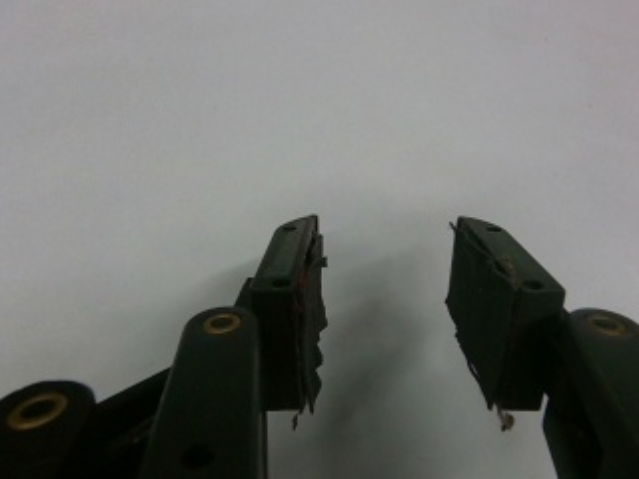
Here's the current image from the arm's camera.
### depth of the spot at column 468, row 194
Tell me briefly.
Estimated at 5.7 inches.

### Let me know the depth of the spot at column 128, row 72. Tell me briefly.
6.9 inches, roughly.

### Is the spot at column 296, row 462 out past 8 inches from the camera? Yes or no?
No.

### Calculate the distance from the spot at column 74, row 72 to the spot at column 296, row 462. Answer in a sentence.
It comes to 6.6 inches.

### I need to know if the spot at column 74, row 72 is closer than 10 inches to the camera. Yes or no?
Yes.

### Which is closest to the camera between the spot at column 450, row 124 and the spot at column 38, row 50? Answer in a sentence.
The spot at column 450, row 124 is the nearer one.

